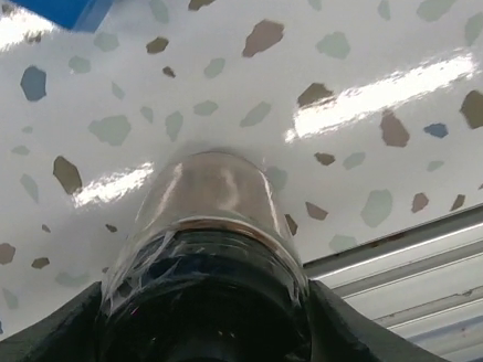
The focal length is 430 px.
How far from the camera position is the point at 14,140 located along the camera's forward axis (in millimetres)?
208

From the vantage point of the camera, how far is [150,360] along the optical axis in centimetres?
10.1

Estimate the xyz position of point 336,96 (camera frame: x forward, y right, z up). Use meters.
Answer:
(0.208, 0.045, 0.040)

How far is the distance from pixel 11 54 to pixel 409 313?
9.64 inches

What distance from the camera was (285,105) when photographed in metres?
0.21

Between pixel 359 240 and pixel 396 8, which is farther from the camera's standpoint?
pixel 359 240

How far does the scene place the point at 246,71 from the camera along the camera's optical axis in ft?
0.67

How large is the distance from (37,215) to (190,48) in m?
0.12

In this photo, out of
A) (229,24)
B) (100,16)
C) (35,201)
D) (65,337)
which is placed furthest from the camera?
(35,201)

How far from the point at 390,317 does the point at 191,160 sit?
0.15 m

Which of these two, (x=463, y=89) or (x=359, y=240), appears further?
(x=359, y=240)

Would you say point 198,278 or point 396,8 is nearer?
point 198,278

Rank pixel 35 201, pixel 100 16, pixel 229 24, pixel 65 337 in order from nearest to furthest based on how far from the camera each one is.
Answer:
pixel 65 337 → pixel 100 16 → pixel 229 24 → pixel 35 201

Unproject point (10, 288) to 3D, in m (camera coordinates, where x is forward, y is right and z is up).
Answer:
(0.232, -0.128, -0.060)

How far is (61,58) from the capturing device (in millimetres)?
199

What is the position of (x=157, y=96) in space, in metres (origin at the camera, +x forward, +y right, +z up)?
(0.205, -0.039, 0.039)

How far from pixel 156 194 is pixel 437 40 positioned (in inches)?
5.70

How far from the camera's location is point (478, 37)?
0.20 m

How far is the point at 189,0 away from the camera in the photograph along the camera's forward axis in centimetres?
19.4

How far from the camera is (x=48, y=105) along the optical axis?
8.05 inches

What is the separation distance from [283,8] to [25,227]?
0.549ft

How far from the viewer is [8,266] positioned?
228 millimetres
